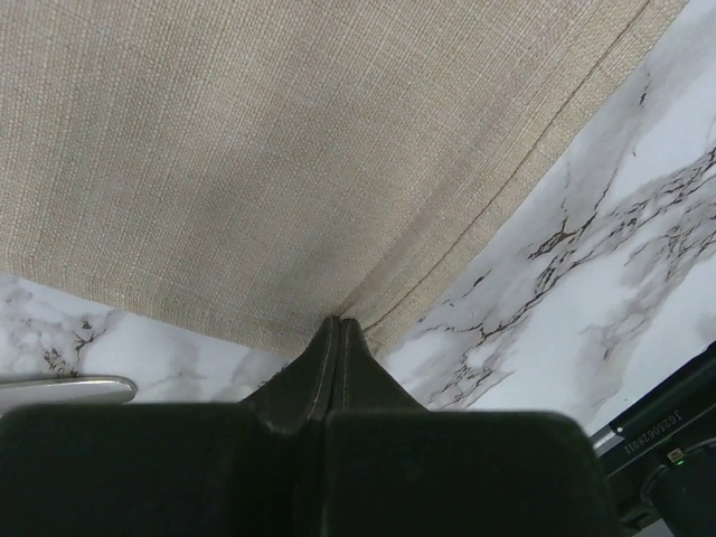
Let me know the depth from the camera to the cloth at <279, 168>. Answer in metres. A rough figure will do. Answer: 0.12
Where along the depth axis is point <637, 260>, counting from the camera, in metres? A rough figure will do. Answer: 0.15
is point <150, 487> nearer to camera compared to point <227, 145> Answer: yes
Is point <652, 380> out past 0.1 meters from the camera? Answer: yes
